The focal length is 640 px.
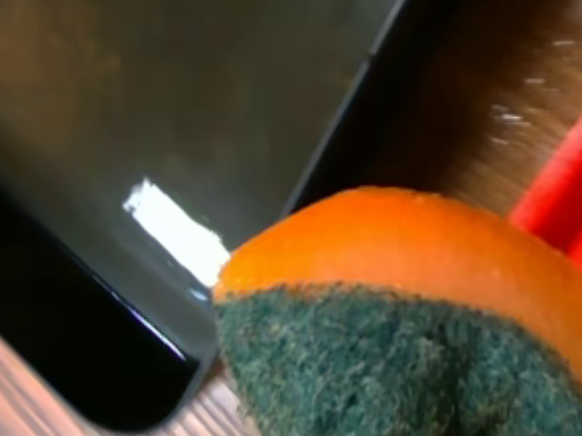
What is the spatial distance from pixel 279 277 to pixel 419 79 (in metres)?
0.089

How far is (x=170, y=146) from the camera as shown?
0.617 ft

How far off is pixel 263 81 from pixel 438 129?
0.048m

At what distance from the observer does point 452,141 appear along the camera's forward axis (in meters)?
0.148

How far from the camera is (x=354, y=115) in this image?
0.398 ft

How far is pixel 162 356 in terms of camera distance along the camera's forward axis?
0.188 metres

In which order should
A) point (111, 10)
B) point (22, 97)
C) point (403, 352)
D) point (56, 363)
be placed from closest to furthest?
point (403, 352) → point (56, 363) → point (111, 10) → point (22, 97)

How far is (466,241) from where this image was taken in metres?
0.077

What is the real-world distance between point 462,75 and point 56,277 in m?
0.133

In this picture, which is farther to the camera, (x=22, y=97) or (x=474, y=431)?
(x=22, y=97)

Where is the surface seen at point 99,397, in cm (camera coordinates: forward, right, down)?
(16.6, -4.8, 4.5)

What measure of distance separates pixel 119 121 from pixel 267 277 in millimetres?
132

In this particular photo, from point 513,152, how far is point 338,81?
0.152 ft

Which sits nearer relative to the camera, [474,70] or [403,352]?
[403,352]

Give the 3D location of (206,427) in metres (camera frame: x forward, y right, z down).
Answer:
(0.199, -0.026, 0.065)

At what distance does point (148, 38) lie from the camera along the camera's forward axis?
18.8 centimetres

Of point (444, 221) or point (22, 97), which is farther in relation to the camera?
point (22, 97)

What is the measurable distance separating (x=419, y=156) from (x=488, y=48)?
29mm

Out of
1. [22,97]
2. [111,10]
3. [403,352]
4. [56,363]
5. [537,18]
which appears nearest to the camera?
[403,352]

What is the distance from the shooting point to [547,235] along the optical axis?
129 mm

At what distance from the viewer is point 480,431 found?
7.5 centimetres

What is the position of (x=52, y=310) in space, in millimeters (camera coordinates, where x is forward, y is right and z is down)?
(189, -67, 26)

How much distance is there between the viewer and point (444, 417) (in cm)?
7.0
